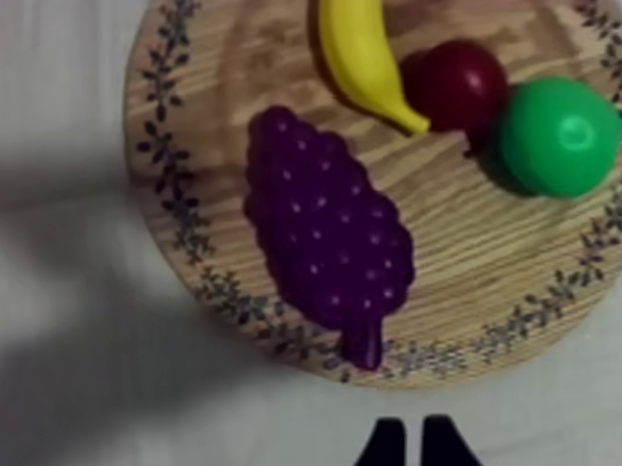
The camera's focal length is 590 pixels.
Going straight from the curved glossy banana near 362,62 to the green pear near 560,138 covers 11 centimetres.
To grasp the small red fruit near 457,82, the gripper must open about 6 centimetres.
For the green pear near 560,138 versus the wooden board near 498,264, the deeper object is the wooden board.
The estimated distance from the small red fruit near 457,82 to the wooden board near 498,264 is 11 centimetres.
